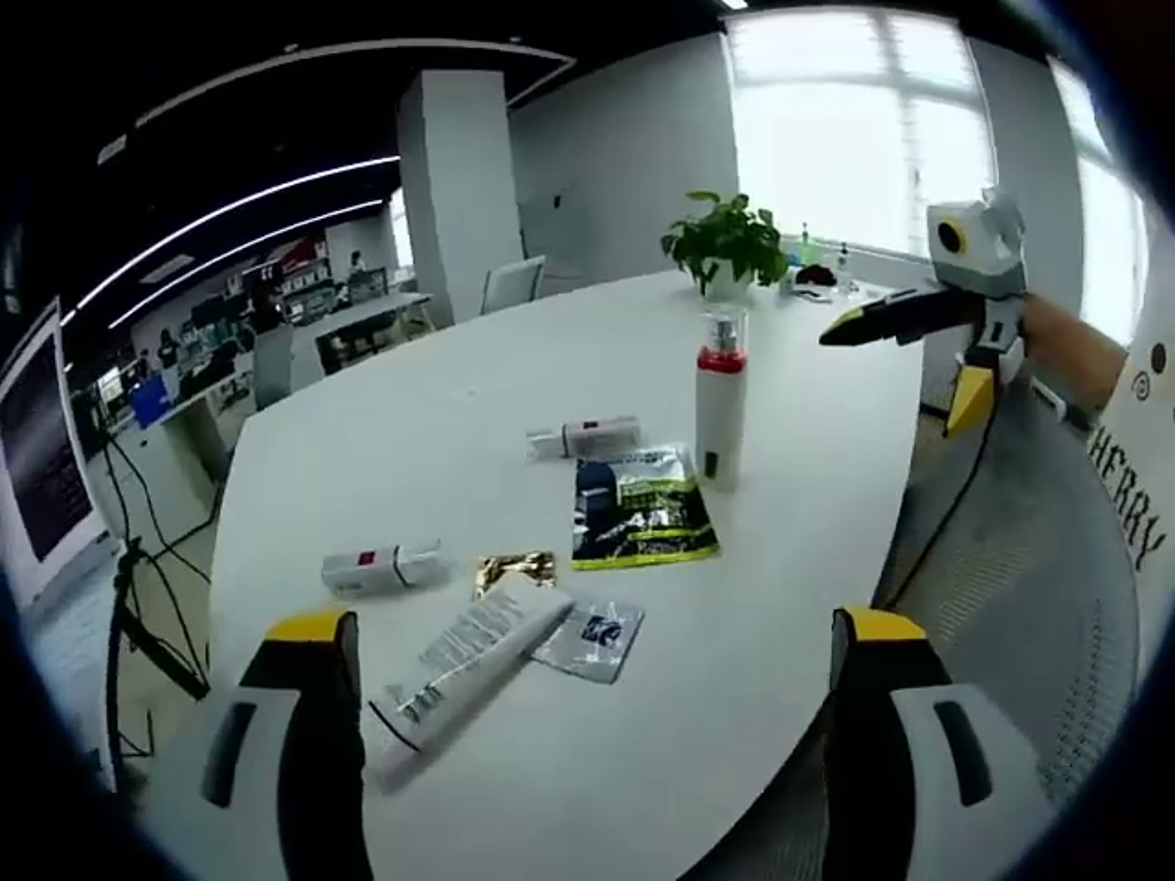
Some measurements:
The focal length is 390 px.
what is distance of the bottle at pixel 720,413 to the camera Approx. 0.309 metres.
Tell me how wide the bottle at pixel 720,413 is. Approx. 0.040 metres.
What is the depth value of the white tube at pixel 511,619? Approx. 0.236 metres.
